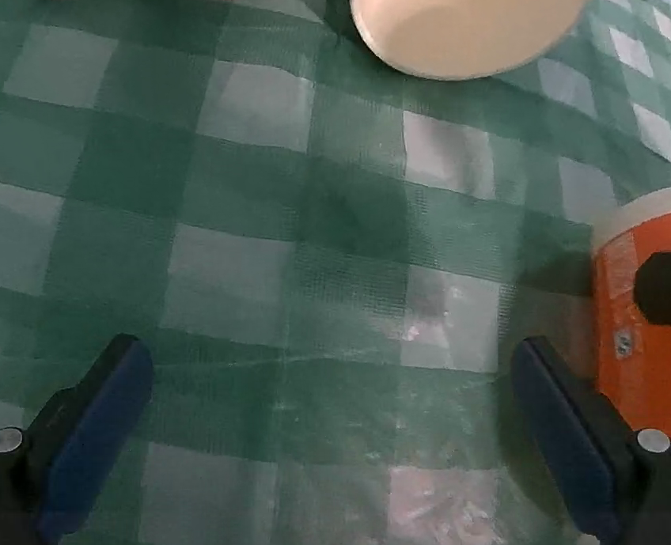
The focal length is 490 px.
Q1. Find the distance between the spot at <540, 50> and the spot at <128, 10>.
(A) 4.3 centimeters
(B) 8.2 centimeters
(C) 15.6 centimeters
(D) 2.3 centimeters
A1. (C) 15.6 centimeters

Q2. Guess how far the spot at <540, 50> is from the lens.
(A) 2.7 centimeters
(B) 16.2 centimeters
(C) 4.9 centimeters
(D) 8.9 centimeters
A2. (B) 16.2 centimeters

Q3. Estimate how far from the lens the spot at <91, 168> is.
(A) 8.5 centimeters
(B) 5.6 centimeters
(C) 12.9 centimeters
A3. (C) 12.9 centimeters

